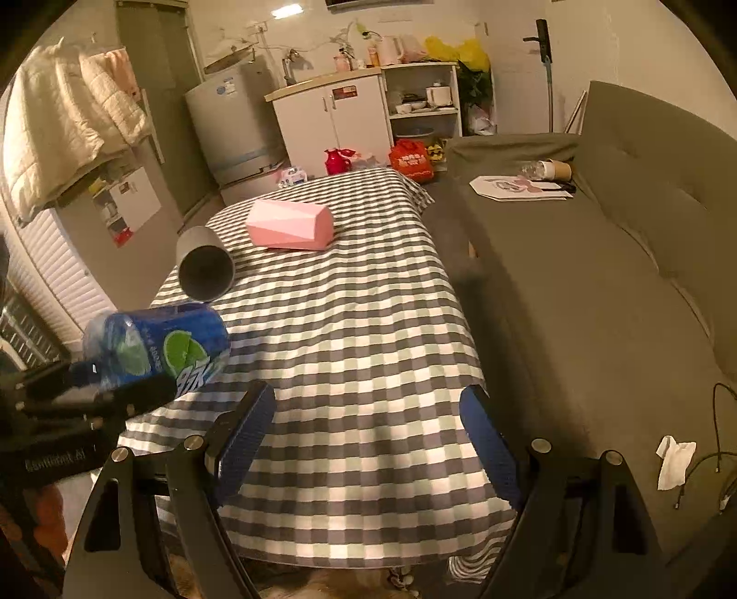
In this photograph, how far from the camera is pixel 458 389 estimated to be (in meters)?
0.174

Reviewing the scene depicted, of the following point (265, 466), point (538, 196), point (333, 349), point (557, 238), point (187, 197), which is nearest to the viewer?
point (265, 466)

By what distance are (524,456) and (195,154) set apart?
2193 mm

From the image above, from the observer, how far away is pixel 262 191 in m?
1.745

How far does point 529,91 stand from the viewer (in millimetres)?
1033

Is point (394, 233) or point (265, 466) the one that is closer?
point (265, 466)

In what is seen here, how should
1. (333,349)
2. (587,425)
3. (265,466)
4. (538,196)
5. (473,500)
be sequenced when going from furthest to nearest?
1. (538,196)
2. (587,425)
3. (333,349)
4. (265,466)
5. (473,500)

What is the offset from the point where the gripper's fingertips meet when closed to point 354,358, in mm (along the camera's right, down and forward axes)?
(-12, 0, 81)

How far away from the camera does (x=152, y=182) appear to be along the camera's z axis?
43.80 inches

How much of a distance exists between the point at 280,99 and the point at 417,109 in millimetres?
918

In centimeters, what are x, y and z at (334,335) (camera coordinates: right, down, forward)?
(-2.7, 2.1, 22.7)

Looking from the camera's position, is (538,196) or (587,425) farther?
(538,196)

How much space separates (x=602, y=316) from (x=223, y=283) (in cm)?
63.2

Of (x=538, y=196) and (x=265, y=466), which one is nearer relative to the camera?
(x=265, y=466)

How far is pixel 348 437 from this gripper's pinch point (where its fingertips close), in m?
0.061

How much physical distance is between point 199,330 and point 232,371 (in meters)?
0.063

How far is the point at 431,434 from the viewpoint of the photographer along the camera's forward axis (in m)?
0.157

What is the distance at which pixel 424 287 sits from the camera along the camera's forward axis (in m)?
0.250

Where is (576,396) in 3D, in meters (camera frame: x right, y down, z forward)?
(0.318, 0.133, 0.335)

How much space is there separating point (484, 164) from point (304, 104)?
4.172 ft

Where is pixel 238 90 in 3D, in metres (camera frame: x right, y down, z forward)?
(-0.798, -1.346, 1.222)

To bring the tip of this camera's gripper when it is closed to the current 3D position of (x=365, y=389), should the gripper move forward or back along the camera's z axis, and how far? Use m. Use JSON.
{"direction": "forward", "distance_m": 0.062}

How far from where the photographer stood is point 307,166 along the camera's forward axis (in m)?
1.738

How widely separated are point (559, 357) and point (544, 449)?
418 millimetres

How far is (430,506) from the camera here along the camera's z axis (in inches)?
5.00

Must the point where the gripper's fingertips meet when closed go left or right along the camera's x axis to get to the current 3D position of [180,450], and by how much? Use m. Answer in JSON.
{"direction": "left", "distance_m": 0.058}

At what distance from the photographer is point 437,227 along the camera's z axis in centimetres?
129.1
